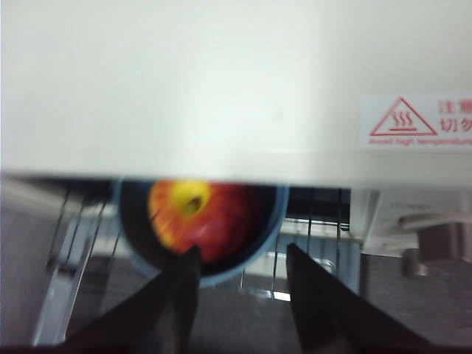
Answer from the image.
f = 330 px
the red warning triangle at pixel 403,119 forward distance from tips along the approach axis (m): 0.008
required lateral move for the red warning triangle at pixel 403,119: right
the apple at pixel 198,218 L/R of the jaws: left
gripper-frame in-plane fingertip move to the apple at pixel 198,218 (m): 0.029 left and 0.031 down
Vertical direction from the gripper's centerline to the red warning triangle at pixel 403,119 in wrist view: up
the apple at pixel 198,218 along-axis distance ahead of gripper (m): 0.085
